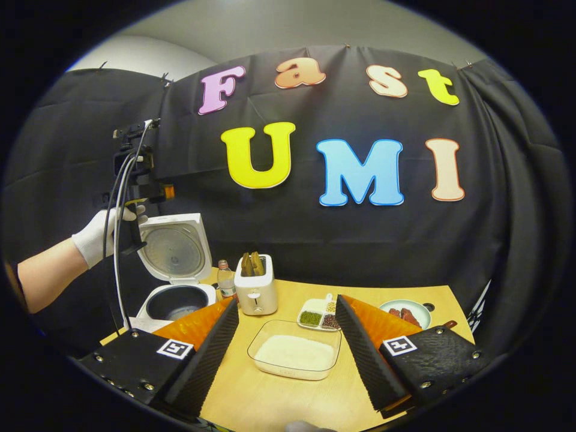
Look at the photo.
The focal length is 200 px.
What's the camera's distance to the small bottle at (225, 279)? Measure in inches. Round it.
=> approximately 22in
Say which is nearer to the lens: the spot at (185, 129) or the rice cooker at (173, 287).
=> the rice cooker at (173, 287)
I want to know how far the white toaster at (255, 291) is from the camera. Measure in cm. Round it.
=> approximately 52cm
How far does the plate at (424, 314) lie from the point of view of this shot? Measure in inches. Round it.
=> approximately 17in
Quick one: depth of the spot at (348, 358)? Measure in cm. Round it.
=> approximately 35cm
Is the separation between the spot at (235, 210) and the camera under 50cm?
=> no
